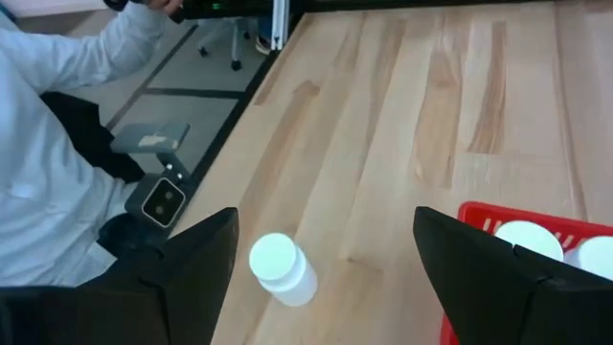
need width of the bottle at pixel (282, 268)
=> 3.8 centimetres.
